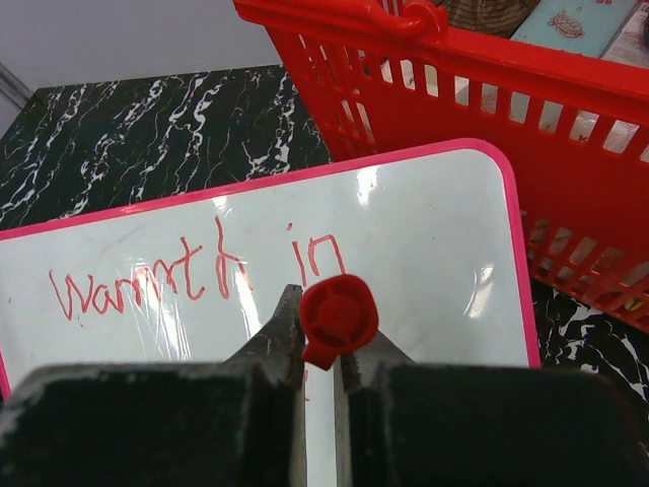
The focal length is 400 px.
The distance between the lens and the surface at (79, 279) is 0.257 meters.
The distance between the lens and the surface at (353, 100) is 0.282 meters.
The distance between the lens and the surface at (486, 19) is 0.347 meters.
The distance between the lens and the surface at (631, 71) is 0.150 meters.
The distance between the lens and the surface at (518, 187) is 0.250 meters.
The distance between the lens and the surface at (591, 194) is 0.217 meters.
